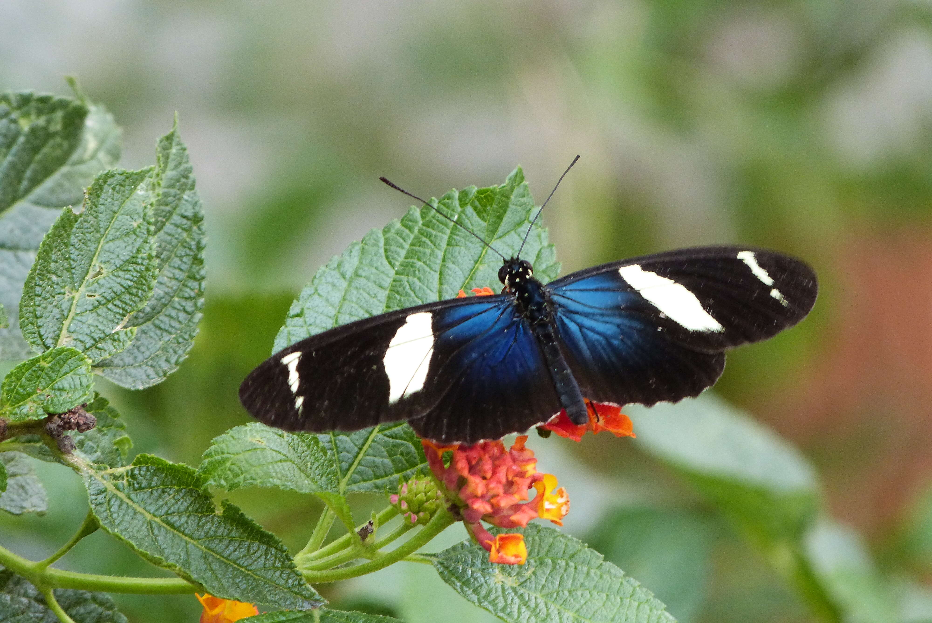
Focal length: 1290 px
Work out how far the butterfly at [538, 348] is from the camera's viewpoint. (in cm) approximately 14.2 centimeters
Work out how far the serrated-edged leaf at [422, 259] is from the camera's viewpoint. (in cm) approximately 13.4 centimeters
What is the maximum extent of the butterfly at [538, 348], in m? approximately 0.062 meters
